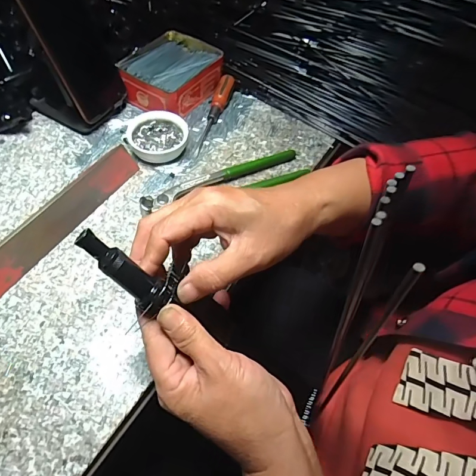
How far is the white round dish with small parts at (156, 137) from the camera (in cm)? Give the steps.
Edge pixels: (123, 136), (188, 136)
Actual size ≈ 7.8 cm
Apparent size = 188 − 123 = 65 px
Focal length ≈ 370 px
Distance = focal length × actual size / apparent size = 370 × 7.8 / 65 = 44.4 cm
